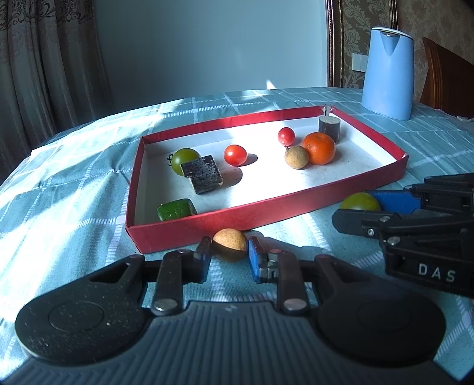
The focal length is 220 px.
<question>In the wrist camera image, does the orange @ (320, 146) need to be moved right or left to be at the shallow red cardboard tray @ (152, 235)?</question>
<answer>left</answer>
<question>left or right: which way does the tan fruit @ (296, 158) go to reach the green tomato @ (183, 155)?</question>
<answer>left</answer>
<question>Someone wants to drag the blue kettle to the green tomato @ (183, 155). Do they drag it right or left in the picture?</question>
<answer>left</answer>
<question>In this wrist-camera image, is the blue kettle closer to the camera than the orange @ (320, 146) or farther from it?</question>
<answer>farther</answer>
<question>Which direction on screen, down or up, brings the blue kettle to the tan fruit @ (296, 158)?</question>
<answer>down</answer>
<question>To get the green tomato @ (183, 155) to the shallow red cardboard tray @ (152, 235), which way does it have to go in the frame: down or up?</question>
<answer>down</answer>
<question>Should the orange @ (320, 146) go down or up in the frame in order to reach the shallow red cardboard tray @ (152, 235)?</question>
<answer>down</answer>
